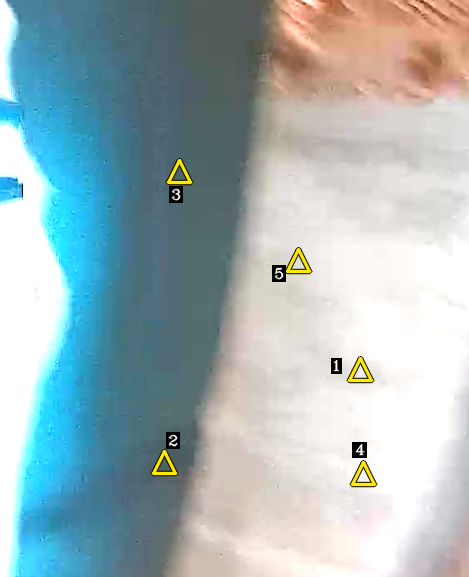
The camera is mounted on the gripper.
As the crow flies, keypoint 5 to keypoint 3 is 258 mm.
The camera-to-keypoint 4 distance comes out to 565 mm.
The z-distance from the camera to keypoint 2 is 438 mm.
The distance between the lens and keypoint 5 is 579 mm.
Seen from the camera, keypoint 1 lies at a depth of 558 mm.
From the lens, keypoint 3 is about 353 mm away.
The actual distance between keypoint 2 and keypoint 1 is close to 238 mm.
